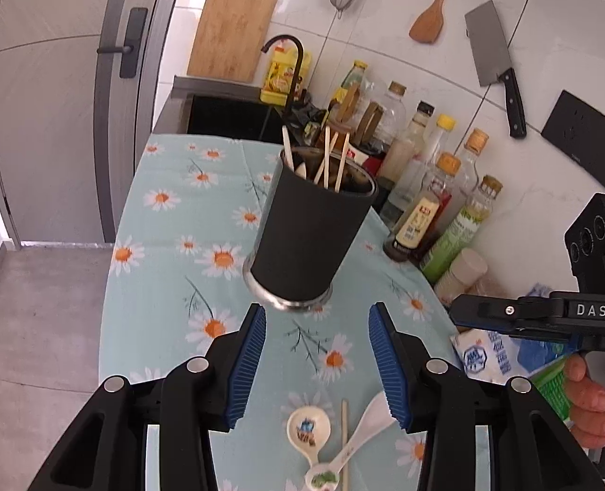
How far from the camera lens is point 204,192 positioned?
46.4 cm

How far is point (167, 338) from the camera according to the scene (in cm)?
26.5

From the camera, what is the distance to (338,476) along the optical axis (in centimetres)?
19.5

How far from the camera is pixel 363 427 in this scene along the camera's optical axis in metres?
0.24

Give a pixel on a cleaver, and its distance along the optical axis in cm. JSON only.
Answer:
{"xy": [497, 64], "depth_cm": 33.9}

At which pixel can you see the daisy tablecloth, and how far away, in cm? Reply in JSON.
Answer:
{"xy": [166, 263], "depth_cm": 33.5}

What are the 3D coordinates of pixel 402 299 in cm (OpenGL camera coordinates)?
(14.8, -8.2, -41.1)

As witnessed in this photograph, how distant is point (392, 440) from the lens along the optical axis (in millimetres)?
243

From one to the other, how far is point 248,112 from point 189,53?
0.33 meters

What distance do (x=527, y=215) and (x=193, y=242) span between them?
1.599ft

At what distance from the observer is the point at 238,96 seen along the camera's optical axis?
959 mm

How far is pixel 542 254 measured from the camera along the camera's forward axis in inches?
12.50

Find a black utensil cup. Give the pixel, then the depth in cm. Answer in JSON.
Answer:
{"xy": [312, 233], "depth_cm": 27.7}

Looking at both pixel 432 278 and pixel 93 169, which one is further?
pixel 93 169

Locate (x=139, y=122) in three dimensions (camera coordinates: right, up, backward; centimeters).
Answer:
(-65.7, 48.4, -95.9)

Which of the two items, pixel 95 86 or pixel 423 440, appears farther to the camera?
pixel 95 86

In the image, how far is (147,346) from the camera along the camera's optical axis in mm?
249

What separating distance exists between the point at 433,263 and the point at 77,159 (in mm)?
1359

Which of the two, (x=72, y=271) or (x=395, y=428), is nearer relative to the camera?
(x=395, y=428)

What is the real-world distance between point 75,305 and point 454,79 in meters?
1.59
